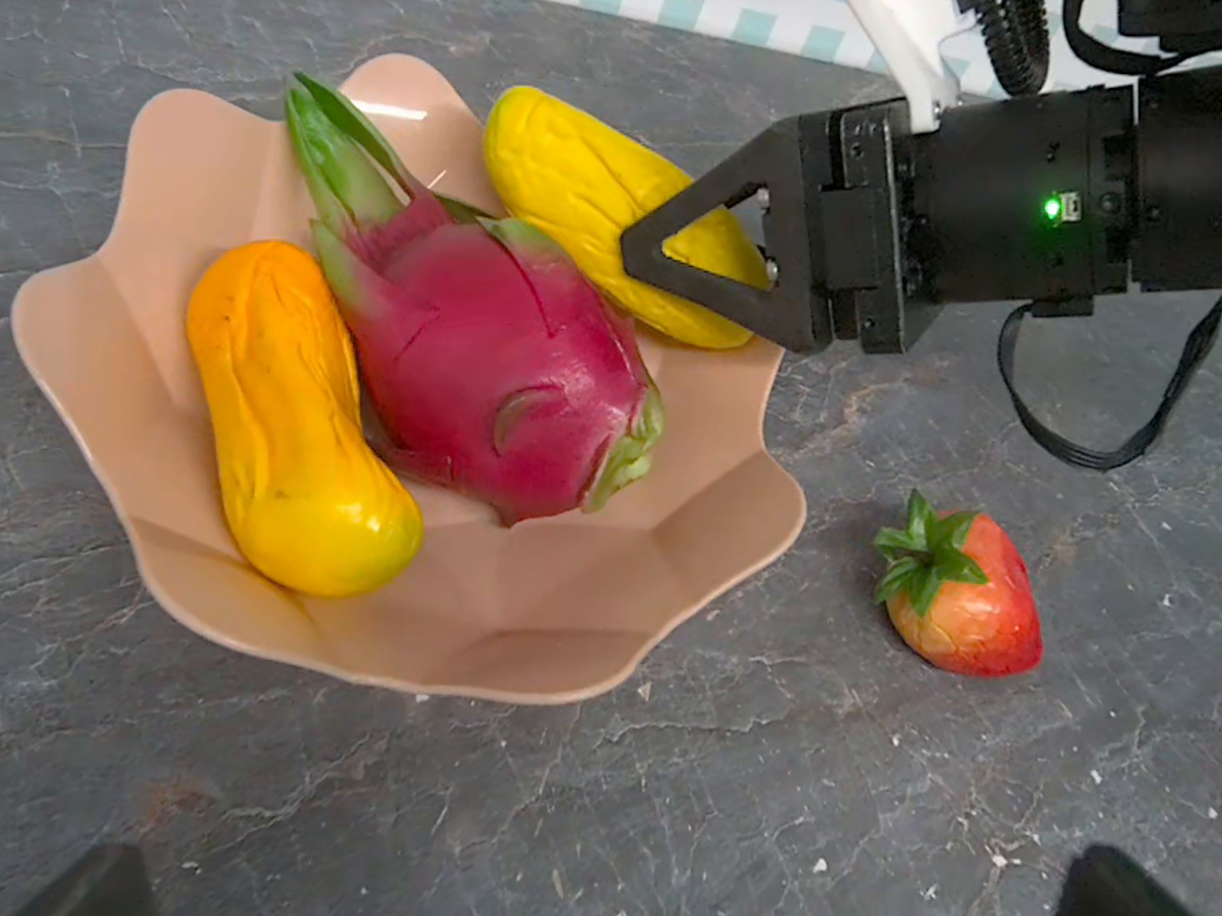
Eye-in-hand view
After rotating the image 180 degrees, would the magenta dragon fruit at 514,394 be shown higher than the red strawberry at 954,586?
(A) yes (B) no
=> B
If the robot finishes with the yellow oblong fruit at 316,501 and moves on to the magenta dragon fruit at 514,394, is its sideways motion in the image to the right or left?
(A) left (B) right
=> B
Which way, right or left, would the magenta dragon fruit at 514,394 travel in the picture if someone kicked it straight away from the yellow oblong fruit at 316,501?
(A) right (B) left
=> A
